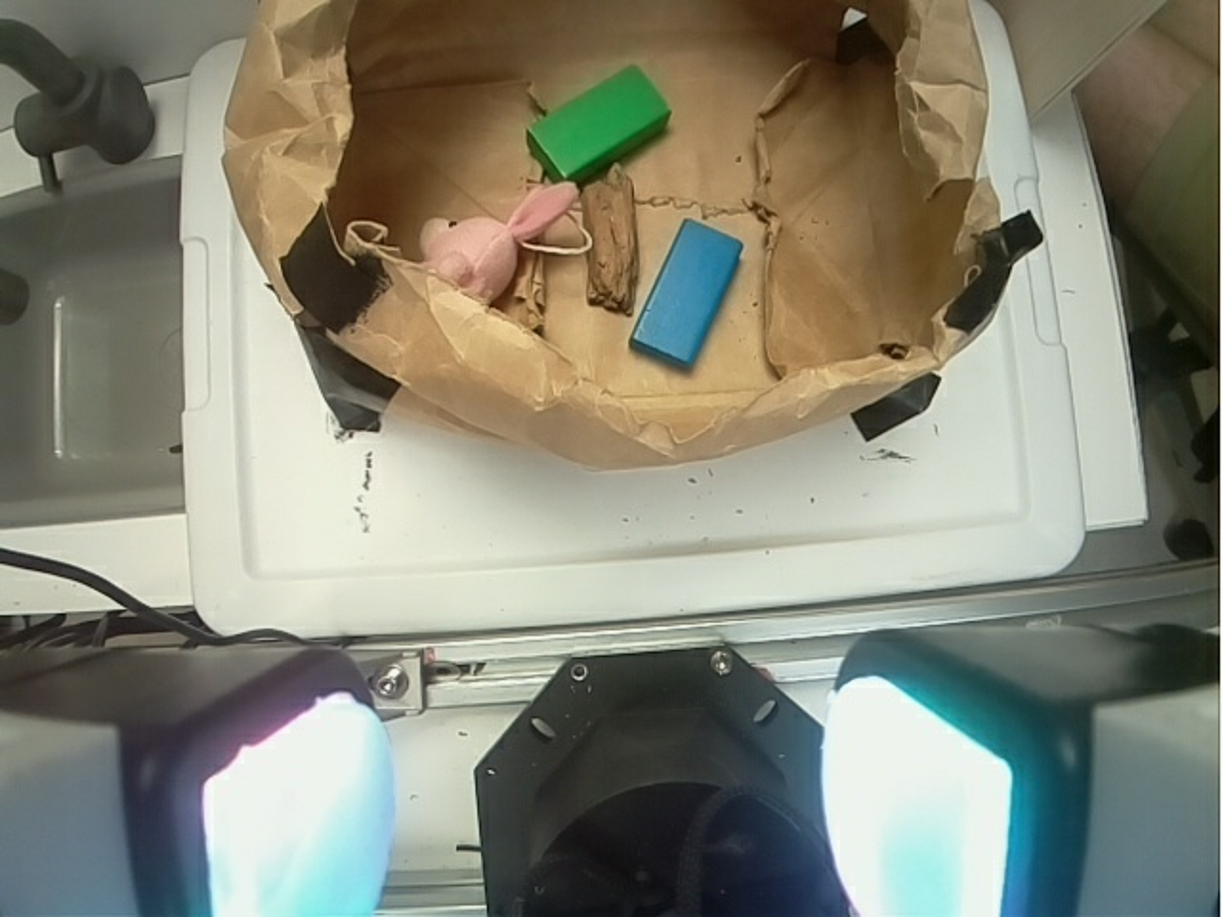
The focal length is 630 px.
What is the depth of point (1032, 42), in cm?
27.2
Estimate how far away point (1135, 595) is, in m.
0.276
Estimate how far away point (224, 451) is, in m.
0.286
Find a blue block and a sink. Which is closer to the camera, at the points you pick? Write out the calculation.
Blue block: at (688, 289), depth ≈ 27.6 cm
Sink: at (86, 363), depth ≈ 32.8 cm
Comparison: 27.6 < 32.8
Closer: blue block
